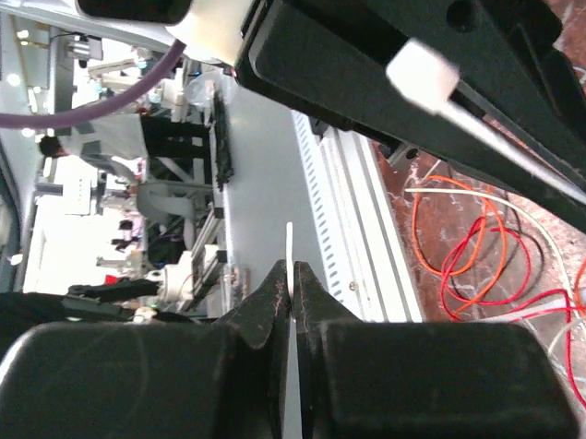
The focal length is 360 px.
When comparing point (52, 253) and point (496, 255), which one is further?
point (52, 253)

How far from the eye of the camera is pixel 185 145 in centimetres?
282.3

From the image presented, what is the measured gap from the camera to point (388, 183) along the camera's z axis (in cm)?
34.8

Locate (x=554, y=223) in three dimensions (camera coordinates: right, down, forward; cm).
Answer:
(15.6, 0.2, 21.3)

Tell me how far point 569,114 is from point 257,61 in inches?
4.00

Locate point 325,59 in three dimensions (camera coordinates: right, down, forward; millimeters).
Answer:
(9, -45, 101)

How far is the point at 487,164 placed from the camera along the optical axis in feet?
0.331

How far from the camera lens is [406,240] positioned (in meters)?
0.322

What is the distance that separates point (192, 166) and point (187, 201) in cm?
134.2

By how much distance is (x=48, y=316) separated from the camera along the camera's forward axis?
970mm

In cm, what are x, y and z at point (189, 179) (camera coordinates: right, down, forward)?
(-88.7, -34.5, 311.8)

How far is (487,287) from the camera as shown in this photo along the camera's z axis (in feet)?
0.814

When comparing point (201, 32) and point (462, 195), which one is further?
point (462, 195)

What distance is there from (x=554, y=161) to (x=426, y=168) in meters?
0.219

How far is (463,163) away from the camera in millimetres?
104

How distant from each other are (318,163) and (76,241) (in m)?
3.227

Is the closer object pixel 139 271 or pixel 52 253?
pixel 139 271

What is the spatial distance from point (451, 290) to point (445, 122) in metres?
0.207

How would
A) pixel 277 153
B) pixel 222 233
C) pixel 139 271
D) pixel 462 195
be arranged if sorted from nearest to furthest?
pixel 462 195 < pixel 277 153 < pixel 222 233 < pixel 139 271

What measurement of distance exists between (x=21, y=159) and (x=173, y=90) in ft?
10.554

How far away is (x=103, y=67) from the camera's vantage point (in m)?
1.251

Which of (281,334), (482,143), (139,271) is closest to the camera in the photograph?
(281,334)

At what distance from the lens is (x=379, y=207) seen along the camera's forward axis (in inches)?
14.03
